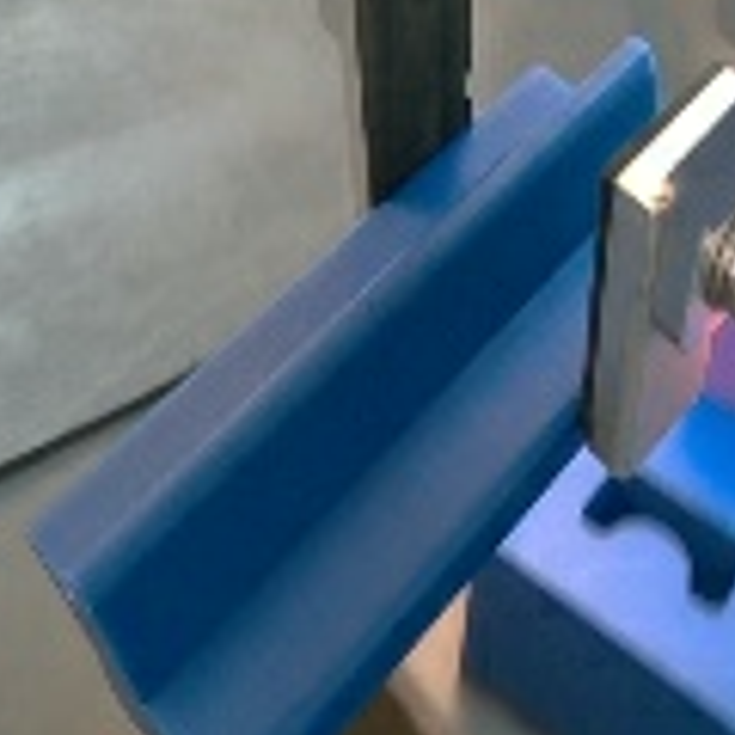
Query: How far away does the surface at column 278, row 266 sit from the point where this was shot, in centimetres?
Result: 44.2 centimetres
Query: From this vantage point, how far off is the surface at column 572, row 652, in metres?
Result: 0.285 metres
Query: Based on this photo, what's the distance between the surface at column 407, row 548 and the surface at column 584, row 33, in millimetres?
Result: 503 millimetres
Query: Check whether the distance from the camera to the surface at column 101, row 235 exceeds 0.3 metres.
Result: yes
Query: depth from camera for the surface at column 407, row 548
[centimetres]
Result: 12.4 centimetres
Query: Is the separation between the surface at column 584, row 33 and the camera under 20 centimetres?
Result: no
